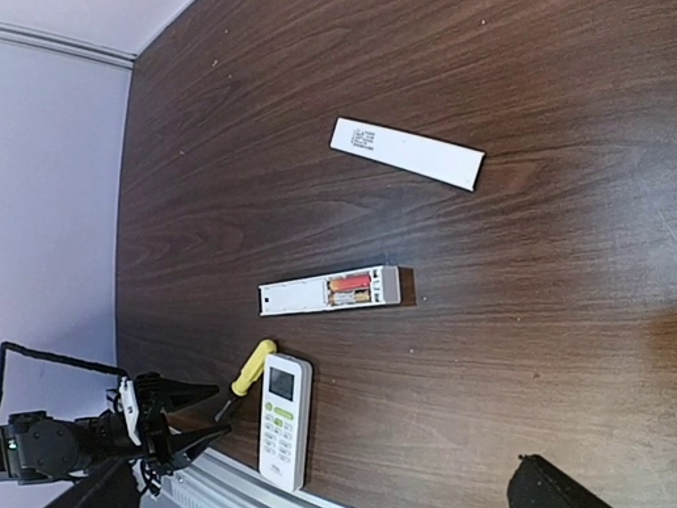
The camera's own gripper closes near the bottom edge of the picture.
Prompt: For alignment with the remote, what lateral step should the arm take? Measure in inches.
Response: 1.2 inches to the left

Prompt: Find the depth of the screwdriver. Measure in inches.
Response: Roughly 17.8 inches

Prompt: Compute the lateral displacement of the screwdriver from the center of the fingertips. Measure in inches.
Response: 2.8 inches to the left

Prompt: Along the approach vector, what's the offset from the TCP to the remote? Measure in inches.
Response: Roughly 10.2 inches

